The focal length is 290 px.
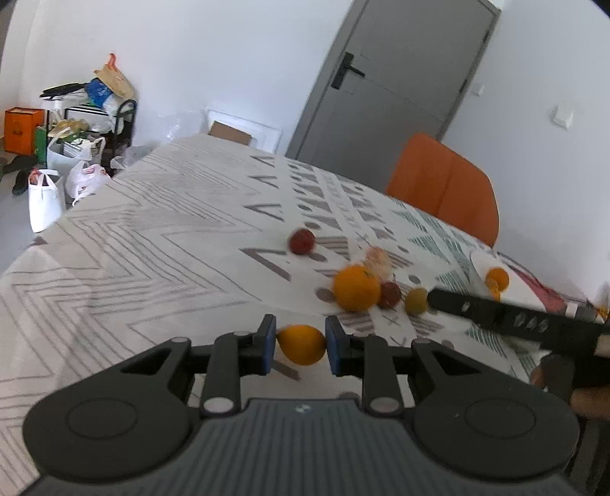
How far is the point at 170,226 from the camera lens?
21.9 cm

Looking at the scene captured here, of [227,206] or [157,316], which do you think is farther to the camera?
[227,206]

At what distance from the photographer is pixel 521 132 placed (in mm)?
956

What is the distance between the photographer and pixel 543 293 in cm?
57.0

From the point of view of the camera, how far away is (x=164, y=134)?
1.336 metres

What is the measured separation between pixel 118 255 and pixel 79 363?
0.293 ft

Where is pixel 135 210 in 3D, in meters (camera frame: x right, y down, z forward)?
(-0.147, -0.040, 0.216)

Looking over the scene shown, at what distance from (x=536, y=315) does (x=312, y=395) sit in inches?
6.02

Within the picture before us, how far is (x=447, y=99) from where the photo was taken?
1433mm

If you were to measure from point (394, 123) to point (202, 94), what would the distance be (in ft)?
3.771

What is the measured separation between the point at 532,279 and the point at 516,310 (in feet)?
2.316

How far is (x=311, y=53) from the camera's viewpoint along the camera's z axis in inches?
50.45

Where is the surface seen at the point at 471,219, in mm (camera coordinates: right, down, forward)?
(559, -123, 821)

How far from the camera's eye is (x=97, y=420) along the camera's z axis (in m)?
0.044

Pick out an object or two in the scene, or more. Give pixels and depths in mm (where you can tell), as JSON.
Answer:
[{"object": "small orange", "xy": [302, 343], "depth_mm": 131}, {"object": "plate", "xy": [481, 267]}]

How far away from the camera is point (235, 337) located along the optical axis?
99 mm

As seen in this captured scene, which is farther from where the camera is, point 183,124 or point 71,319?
point 183,124

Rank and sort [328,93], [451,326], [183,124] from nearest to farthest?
[451,326]
[183,124]
[328,93]
